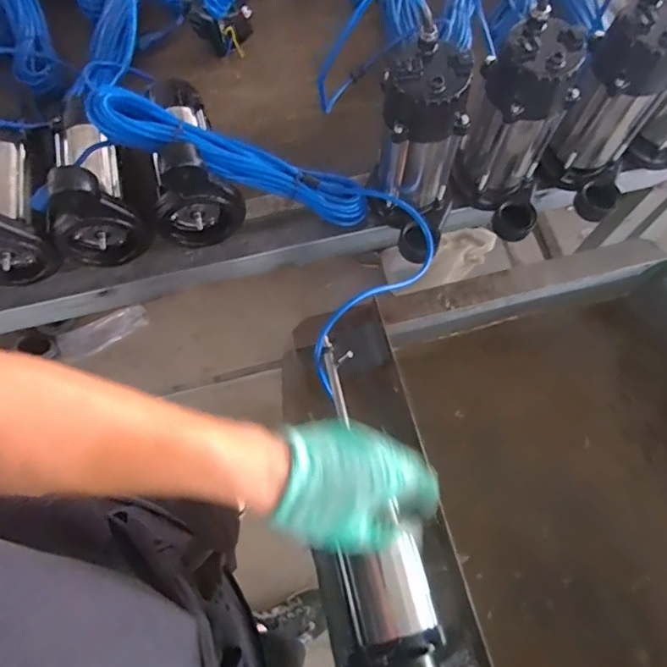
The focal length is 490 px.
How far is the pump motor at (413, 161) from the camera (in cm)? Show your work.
Edges: (436, 30), (406, 259)
Real span ≈ 28.8 cm
Span in the image = √((436 − 406)² + (259 − 30)²) = 231 px
Depth = focal length × real span ÷ span in the image = 490 × 28.8 ÷ 231 = 61.1 cm
